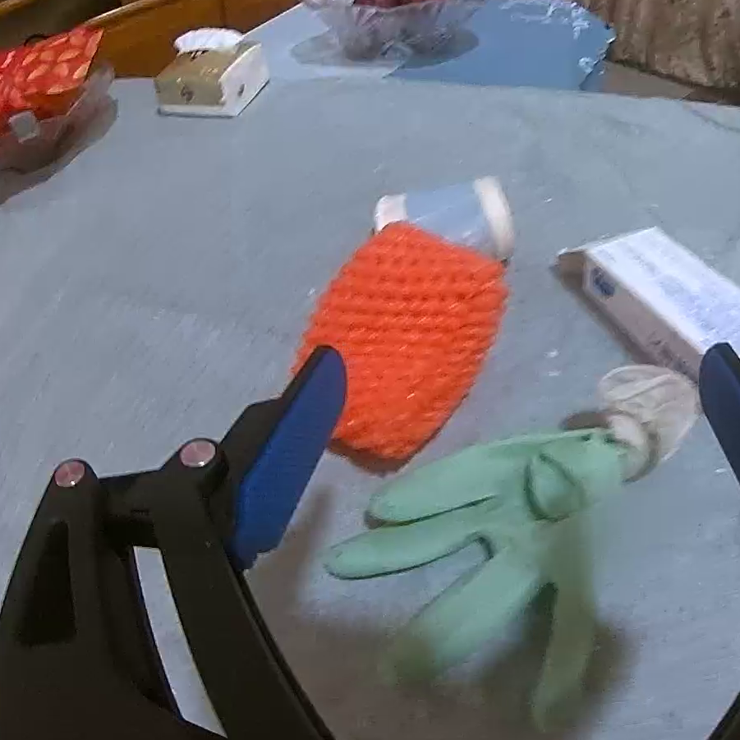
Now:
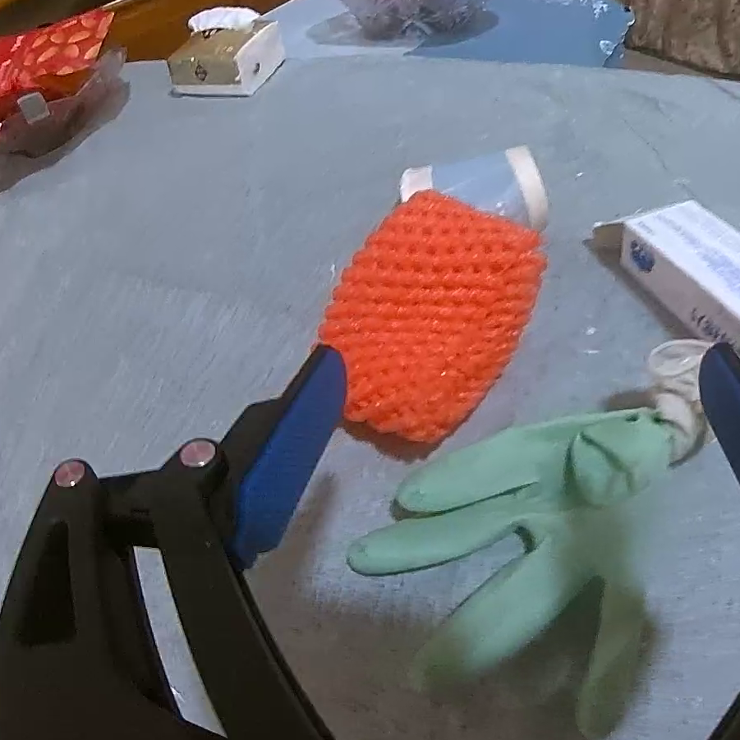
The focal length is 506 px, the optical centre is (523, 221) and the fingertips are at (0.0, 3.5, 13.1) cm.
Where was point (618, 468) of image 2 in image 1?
[572, 484]
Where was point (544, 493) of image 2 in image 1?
[504, 505]
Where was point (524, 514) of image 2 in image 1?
[485, 524]
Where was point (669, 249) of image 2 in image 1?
[628, 276]
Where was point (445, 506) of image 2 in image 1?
[413, 516]
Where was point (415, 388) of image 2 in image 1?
[385, 408]
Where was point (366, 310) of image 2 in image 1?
[341, 335]
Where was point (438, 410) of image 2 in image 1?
[405, 428]
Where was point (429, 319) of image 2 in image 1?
[398, 344]
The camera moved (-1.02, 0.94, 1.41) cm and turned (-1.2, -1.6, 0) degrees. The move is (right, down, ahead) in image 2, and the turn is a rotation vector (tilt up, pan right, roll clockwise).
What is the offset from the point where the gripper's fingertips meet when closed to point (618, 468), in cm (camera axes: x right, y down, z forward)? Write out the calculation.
Match in image 1: (572, 484)
Lens distortion: too large to triangulate
Depth by eye ≈ 16.1 cm
Right of the camera ≈ 3.3 cm
Down from the camera ≈ 8.7 cm
From the fingertips = (right, down, depth) - fingertips = (3.3, 8.7, 16.1) - (0.0, 3.5, 13.1) = (3.3, 5.2, 3.0) cm
Would the fingertips close on that exact spot? no
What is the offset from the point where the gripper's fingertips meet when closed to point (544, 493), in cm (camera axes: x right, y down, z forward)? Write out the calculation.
Match in image 1: (504, 505)
Lens distortion: too large to triangulate
Depth by eye ≈ 16.3 cm
Right of the camera ≈ 0.8 cm
Down from the camera ≈ 9.8 cm
From the fingertips = (right, down, depth) - fingertips = (0.8, 9.8, 16.3) - (0.0, 3.5, 13.1) = (0.8, 6.3, 3.2) cm
Would the fingertips close on that exact spot? no
